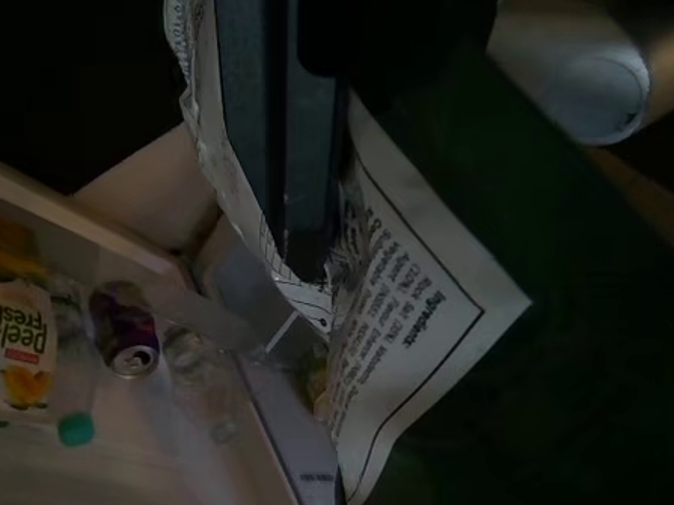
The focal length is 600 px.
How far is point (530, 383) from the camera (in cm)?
6.8
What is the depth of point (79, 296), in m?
0.64
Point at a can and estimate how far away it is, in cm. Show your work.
Position in the image: (125, 336)
Edges: (95, 335), (154, 323)
Span in the image = sqrt((154 - 95)^2 + (335 - 323)^2) = 60 px
True span ≈ 6.7 cm
Depth = focal length * true span / span in the image = 600 * 6.7 / 60 = 67.0 cm
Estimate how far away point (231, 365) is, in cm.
79.8
